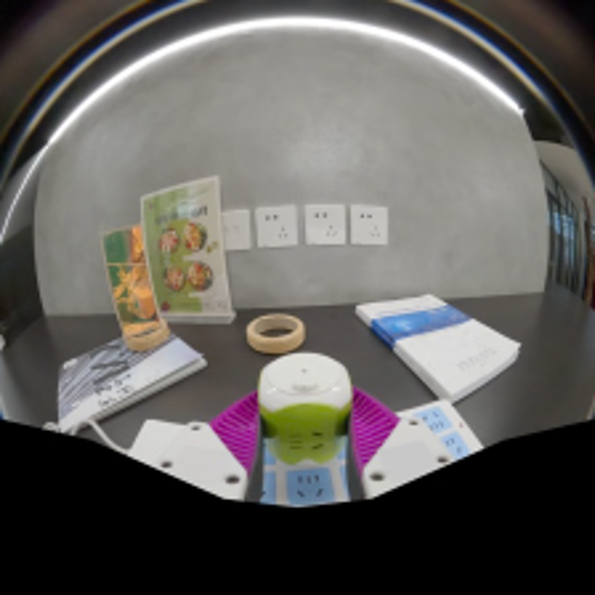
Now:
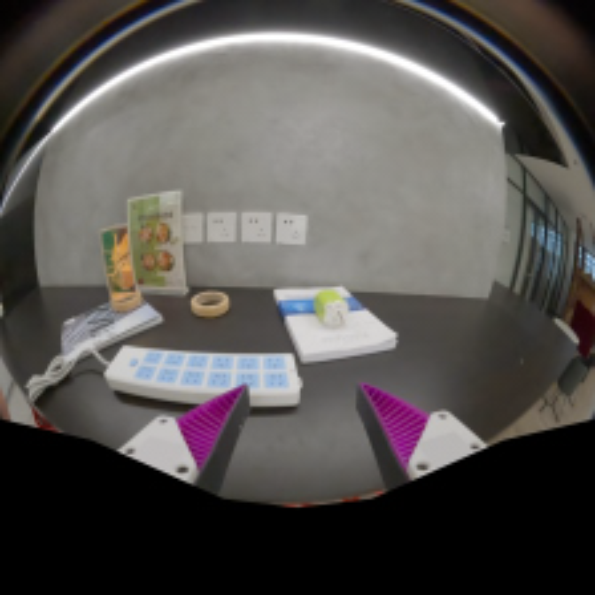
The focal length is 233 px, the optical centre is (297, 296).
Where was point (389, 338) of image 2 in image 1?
[514, 350]
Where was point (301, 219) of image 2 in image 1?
[381, 212]
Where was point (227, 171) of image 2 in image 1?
[277, 153]
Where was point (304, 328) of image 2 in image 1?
[428, 354]
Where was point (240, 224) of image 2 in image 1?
[303, 220]
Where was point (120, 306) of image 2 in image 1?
[138, 343]
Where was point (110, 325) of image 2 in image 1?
[123, 372]
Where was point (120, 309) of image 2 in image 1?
[139, 347]
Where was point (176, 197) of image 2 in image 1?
[212, 186]
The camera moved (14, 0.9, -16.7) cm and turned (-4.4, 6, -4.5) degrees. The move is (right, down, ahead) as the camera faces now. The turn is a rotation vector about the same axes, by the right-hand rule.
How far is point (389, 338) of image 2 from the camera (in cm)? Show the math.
Same point in image 1: (514, 350)
Lens distortion: too large to triangulate
Estimated depth ~ 45.4 cm
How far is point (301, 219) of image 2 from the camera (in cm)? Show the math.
Same point in image 1: (381, 212)
Lens distortion: too large to triangulate
Estimated depth ~ 64.7 cm
